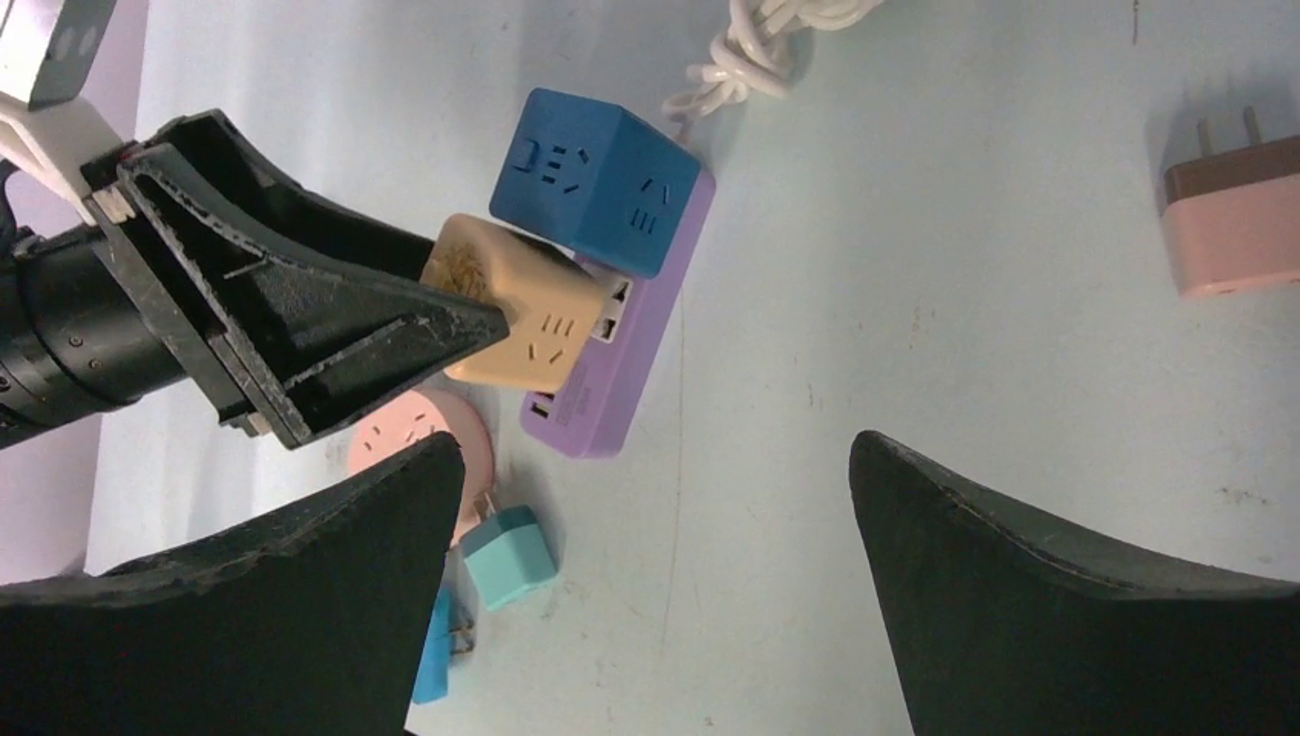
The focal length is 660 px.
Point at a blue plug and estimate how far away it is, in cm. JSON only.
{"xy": [598, 177], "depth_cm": 25.9}
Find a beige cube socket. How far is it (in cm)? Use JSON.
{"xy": [498, 267], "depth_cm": 25.2}
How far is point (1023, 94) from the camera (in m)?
0.27
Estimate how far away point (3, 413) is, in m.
0.21
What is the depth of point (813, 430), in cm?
30.2
